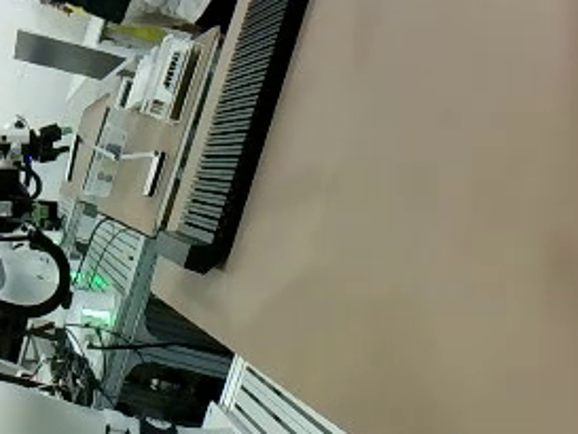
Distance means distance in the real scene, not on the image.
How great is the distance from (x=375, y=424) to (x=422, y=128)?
0.23 metres

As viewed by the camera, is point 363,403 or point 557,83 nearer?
point 557,83

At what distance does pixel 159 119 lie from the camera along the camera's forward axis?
2280 millimetres

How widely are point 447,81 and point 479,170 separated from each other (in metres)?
0.10

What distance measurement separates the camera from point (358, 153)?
2.212ft

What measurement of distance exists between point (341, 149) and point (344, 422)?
0.860 feet

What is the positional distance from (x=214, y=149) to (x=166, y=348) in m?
1.19

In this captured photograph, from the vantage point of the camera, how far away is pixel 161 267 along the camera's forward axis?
45.97 inches

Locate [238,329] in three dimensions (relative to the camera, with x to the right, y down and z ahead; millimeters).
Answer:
(-54, 120, 808)

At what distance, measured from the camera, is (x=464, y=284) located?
1.571ft

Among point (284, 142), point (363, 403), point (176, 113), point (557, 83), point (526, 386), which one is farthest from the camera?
point (176, 113)

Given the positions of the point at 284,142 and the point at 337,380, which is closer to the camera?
the point at 337,380

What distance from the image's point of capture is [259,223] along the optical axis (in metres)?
0.84

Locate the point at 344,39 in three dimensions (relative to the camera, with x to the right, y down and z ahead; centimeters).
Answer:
(5.9, -18.3, 77.3)

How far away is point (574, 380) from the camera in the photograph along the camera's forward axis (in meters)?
0.36

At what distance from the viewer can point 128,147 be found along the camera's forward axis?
2616 millimetres

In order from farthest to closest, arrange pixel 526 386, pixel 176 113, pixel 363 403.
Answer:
pixel 176 113 > pixel 363 403 > pixel 526 386

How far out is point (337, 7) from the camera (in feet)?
2.68

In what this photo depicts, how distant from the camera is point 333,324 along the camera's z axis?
0.62 meters

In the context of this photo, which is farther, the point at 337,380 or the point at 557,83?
the point at 337,380

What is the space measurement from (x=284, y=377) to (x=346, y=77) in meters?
0.30

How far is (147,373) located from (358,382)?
183.3 centimetres

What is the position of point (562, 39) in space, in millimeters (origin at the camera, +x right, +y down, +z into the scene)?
(173, -112, 452)
